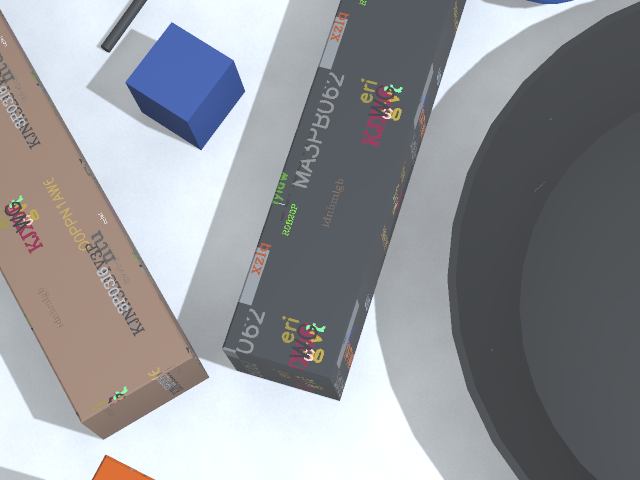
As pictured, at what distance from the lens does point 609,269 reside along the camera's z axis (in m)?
0.59

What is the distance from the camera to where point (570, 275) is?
589 mm

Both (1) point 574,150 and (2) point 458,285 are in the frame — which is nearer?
(2) point 458,285

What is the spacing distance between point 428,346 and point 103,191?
0.483 ft

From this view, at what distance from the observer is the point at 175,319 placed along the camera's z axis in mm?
593

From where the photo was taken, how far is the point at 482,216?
567mm

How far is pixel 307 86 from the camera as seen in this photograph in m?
0.63

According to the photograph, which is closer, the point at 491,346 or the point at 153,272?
the point at 491,346

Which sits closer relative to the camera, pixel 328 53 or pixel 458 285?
pixel 458 285

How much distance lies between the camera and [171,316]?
574mm

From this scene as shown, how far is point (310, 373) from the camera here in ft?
1.81

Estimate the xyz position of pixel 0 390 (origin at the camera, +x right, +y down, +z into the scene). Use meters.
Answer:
(-0.127, 0.060, 0.602)

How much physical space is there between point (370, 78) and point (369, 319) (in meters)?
0.09

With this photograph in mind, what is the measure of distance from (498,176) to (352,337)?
8.2cm

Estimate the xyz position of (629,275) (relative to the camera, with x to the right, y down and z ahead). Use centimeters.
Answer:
(12.0, 1.4, 58.6)

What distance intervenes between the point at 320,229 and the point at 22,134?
0.412 feet

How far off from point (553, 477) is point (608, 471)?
3.4cm

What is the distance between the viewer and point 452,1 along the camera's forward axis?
594mm

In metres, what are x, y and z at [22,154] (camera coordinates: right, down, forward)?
(-0.116, -0.033, 0.592)

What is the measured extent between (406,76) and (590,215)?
9.1 centimetres

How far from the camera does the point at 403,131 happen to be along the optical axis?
0.58 m
